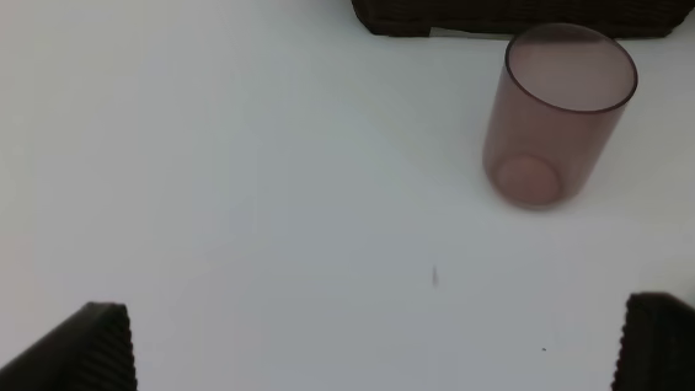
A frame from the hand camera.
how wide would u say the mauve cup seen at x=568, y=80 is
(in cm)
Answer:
6.2
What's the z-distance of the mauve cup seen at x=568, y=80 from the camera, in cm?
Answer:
42.3
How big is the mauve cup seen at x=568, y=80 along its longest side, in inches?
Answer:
4.2
